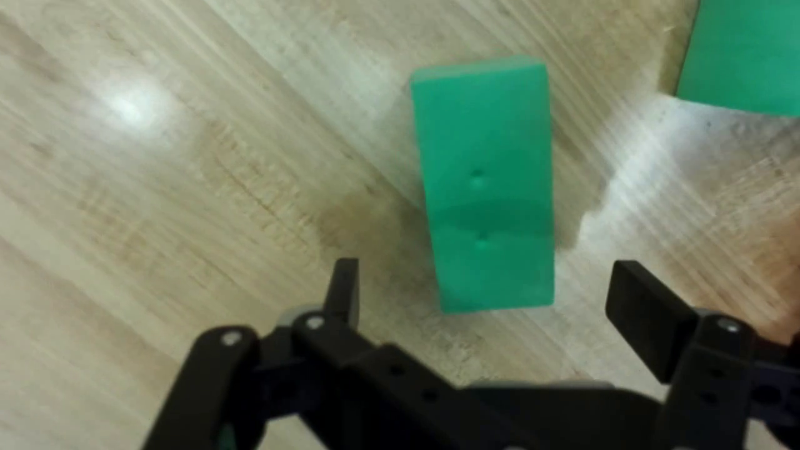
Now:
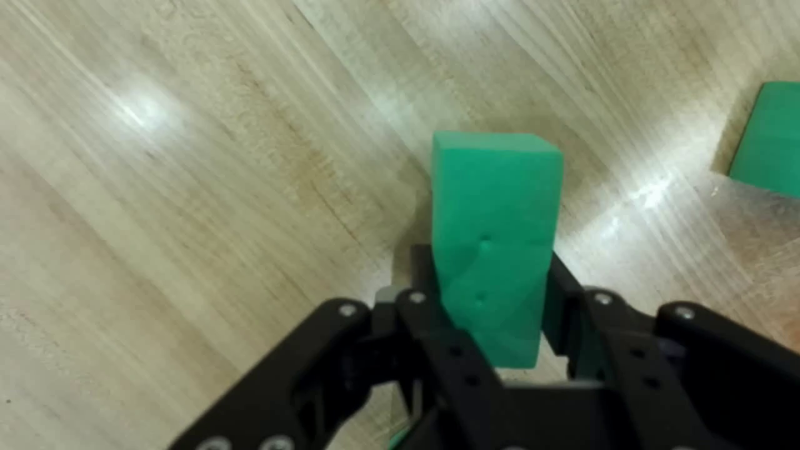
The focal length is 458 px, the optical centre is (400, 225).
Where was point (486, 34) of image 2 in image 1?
out of view
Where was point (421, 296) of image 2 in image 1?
on the gripper
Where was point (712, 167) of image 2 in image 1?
[656, 88]
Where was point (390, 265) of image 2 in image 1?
[315, 239]
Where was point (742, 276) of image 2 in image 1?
[703, 209]
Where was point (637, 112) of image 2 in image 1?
[562, 33]
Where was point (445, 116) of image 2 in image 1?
[346, 65]
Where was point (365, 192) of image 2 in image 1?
[274, 162]
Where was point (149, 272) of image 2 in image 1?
[65, 273]
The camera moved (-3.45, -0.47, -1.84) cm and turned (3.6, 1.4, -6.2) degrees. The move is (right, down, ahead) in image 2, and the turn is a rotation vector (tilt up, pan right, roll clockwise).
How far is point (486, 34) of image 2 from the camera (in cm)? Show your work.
Same point in image 1: out of view, so can't triangulate
Estimated depth ≈ 16.9 cm
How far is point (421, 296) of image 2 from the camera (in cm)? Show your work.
Same point in image 1: it moves with the camera, so can't triangulate
Estimated depth ≈ 12.5 cm
